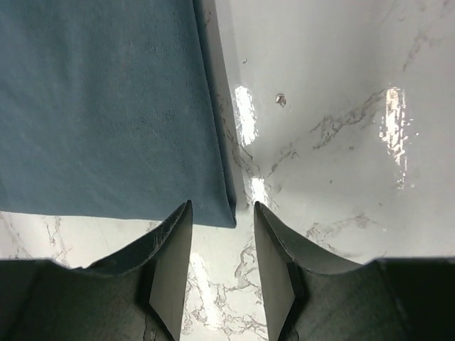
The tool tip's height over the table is 1.1 inches.
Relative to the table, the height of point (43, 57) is 0.6 inches.
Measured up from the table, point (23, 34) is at 0.6 inches.
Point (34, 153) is 0.6 inches above the table.
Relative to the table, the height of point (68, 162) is 0.6 inches.
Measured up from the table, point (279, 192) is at 0.0 inches.
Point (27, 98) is 0.6 inches above the table.
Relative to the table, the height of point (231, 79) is 0.0 inches.
